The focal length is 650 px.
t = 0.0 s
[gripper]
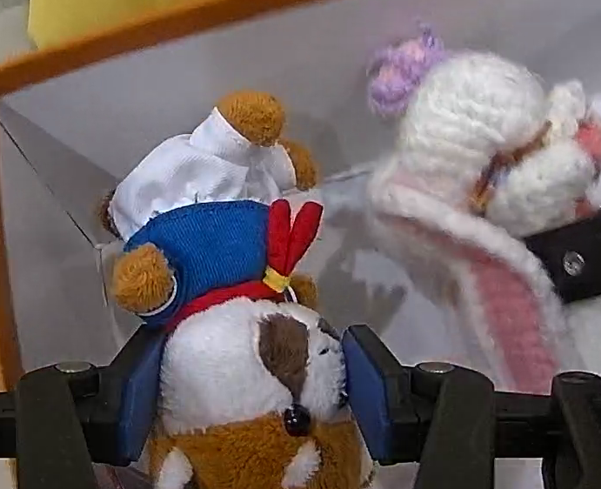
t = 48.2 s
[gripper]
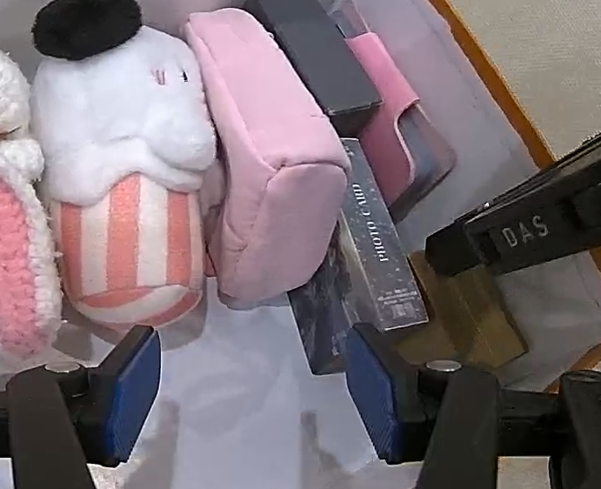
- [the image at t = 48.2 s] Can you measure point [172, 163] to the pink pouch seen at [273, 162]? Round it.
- 3 cm
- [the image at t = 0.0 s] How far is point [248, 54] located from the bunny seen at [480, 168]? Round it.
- 8 cm
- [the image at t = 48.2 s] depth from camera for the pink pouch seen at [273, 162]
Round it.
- 22 cm
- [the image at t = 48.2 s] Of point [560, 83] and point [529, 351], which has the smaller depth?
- Point [529, 351]
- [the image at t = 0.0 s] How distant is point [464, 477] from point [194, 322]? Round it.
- 7 cm
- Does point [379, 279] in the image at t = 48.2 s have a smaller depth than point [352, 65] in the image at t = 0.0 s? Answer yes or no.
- No
